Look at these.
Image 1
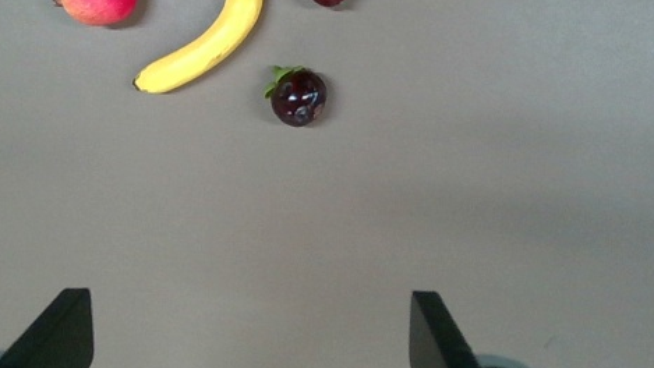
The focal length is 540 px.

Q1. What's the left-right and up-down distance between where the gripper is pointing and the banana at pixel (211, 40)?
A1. Left: 6.8 centimetres and up: 10.4 centimetres

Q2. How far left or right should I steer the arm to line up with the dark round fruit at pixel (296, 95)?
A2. Right: 2.1 centimetres

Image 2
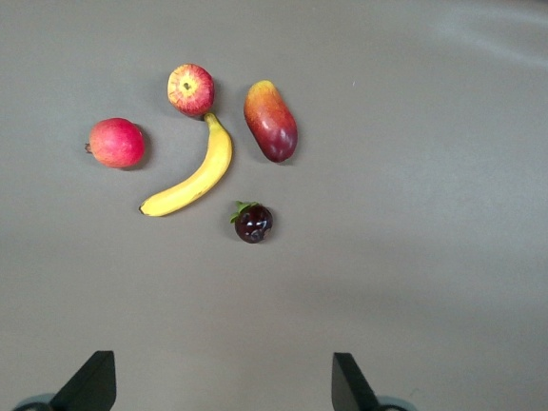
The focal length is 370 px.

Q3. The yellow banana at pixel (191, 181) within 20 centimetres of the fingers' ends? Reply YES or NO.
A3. NO

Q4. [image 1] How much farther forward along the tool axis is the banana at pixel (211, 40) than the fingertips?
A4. 41.5 centimetres

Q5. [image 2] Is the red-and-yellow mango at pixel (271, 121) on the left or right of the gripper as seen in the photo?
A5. Right

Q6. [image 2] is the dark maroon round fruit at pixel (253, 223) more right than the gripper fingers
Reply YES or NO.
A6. YES

